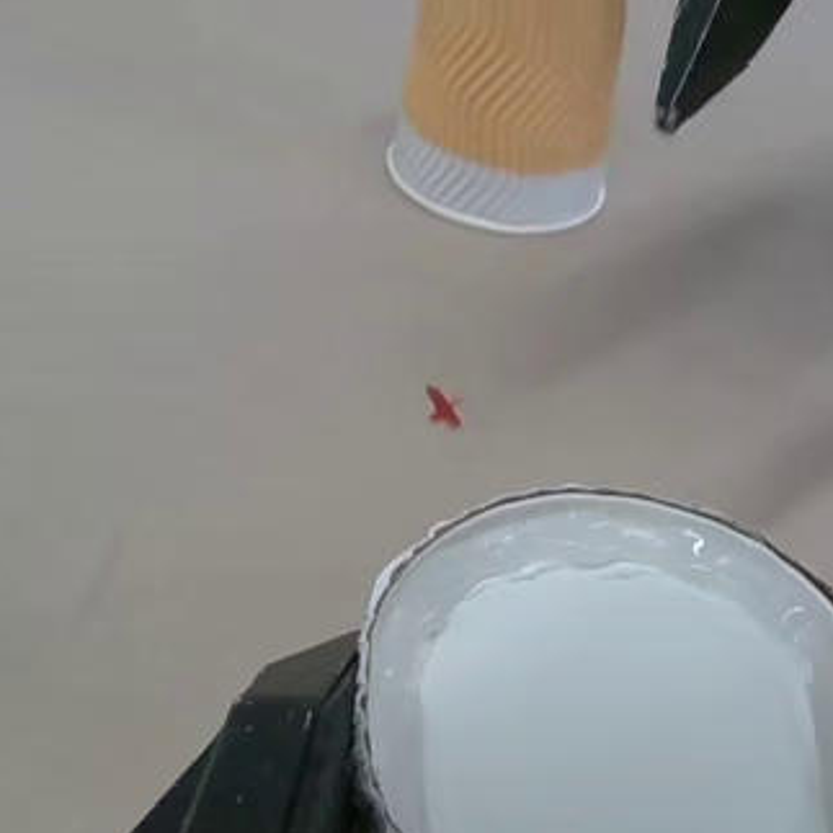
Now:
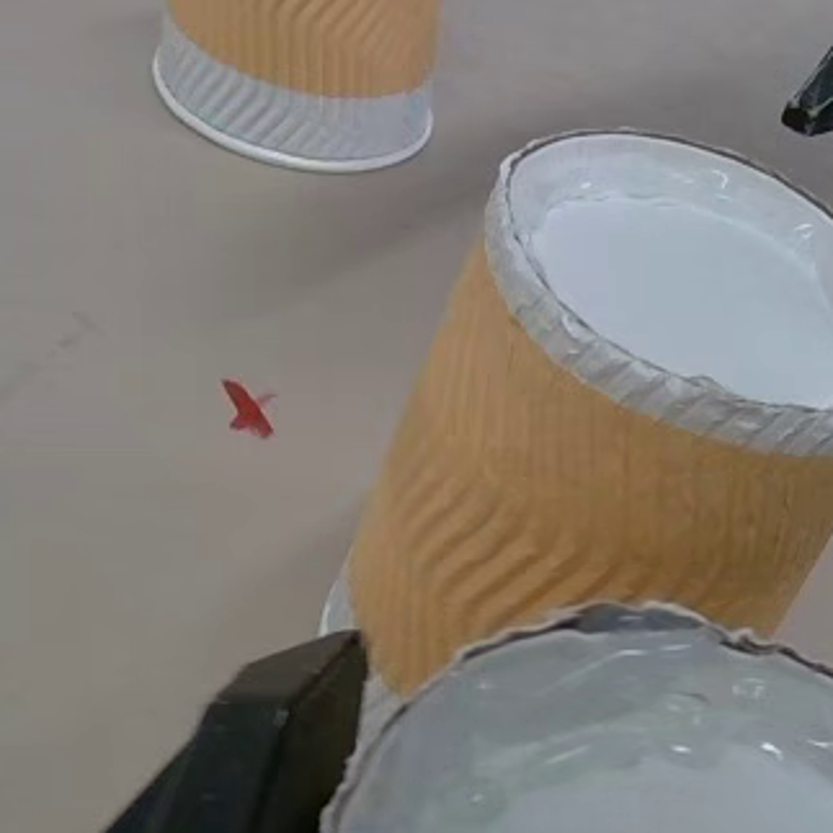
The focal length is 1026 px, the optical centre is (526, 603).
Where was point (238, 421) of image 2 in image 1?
[435, 416]
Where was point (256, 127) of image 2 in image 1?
[463, 199]
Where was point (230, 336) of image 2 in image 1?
[435, 357]
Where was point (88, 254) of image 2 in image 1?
[332, 295]
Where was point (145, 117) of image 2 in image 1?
[378, 194]
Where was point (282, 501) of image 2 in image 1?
[467, 477]
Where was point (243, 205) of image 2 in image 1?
[450, 259]
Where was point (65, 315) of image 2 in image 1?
[314, 339]
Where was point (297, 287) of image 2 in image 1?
[488, 322]
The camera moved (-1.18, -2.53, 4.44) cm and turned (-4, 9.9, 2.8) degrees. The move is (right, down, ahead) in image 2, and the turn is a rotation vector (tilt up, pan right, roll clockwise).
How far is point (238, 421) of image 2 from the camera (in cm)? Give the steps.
Match in image 1: (435, 416)
Lens distortion: small
Corrected for the turn = (435, 416) rotated by (4, -9.9, -2.8) degrees = (237, 343)
Disparity in y = 343 - 421 = -78 px
Pixels from centre = 343 - 603 = -260 px
Depth = (focal length * move down - pixels from centre * move ahead) / disparity = (1026 * (-2.53) - (-260) * 4.44) / (-78) = (-2595.78 - (-1154.4)) / (-78) = -1441.38 / (-78) = 18.5 cm
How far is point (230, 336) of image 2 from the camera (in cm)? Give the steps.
Match in image 1: (435, 357)
Lens distortion: small
Corrected for the turn = (435, 357) rotated by (4, -9.9, -2.8) degrees = (233, 280)
Disparity in y = 280 - 336 = -56 px
Pixels from centre = 280 - 603 = -323 px
Depth = (focal length * move down - pixels from centre * move ahead) / disparity = (1026 * (-2.53) - (-323) * 4.44) / (-56) = (-2595.78 - (-1434.12)) / (-56) = -1161.66 / (-56) = 20.7 cm
